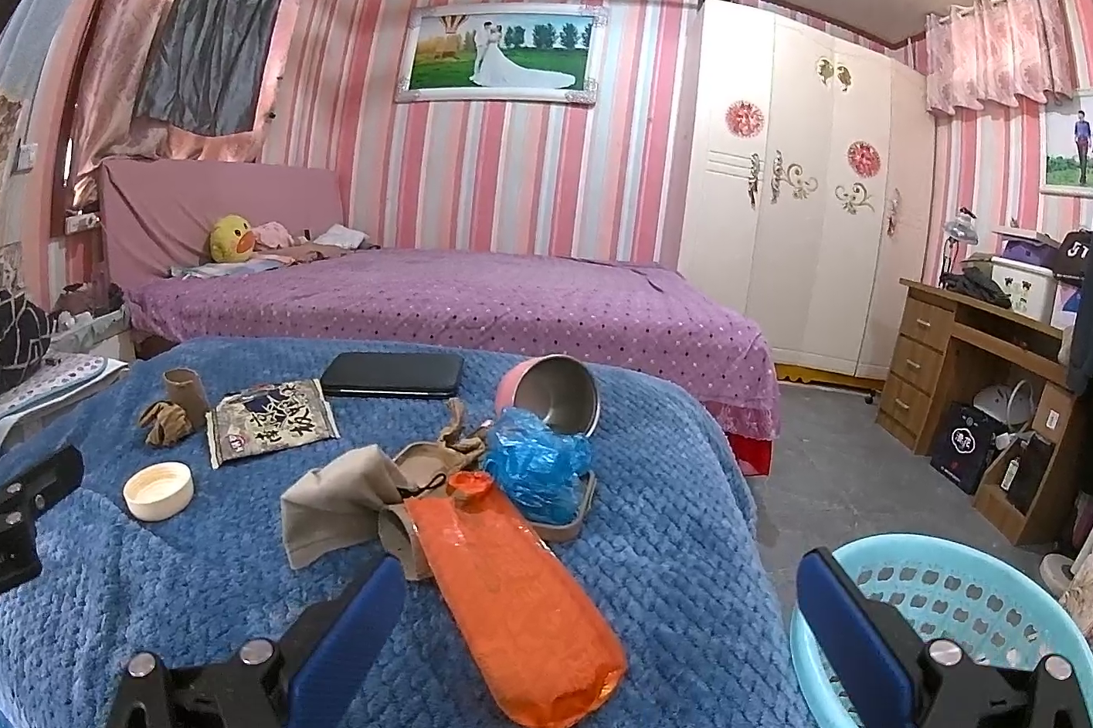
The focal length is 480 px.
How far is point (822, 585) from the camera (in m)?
0.093
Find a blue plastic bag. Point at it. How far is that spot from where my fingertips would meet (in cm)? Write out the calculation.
Where the fingertips would meet: pixel (601, 544), depth: about 12.9 cm
Blue plastic bag: pixel (539, 468), depth: about 27.0 cm
Forward = object depth - fingertip depth = 27.0 - 12.9 = 14.1 cm
Right of the fingertips: about -3.4 cm
Down from the fingertips: about -0.5 cm
Total distance = sqrt(forward^2 + right^2 + down^2) = sqrt(14.1^2 + (-3.4)^2 + (-0.5)^2) = 14.5 cm
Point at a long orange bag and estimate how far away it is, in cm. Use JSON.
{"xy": [548, 653], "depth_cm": 18.4}
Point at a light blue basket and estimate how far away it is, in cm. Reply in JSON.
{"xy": [951, 590], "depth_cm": 29.0}
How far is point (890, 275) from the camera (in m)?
2.363
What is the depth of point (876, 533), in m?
1.198
